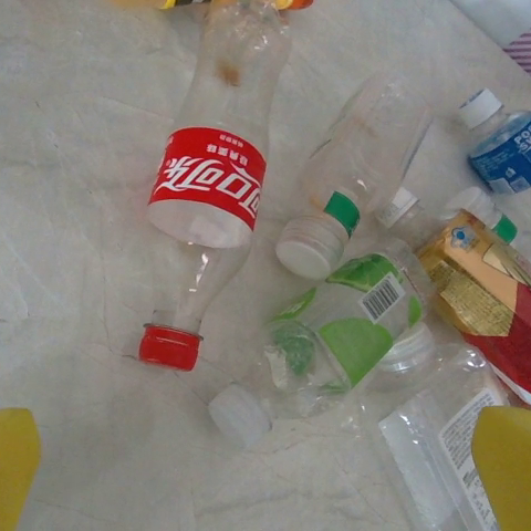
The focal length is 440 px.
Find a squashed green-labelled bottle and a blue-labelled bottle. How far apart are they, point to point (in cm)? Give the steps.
Squashed green-labelled bottle: pixel (346, 332), depth ≈ 24.4 cm
Blue-labelled bottle: pixel (517, 149), depth ≈ 36.2 cm
Gap in the image plane ≈ 21.8 cm
Depth gap = 36.2 - 24.4 = 11.8 cm
Total distance = sqrt(gap in the image plane^2 + depth gap^2) = sqrt(21.8^2 + 11.8^2) = 24.8 cm
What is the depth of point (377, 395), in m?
0.31
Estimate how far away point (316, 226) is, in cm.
26.7
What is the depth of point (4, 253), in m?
0.23
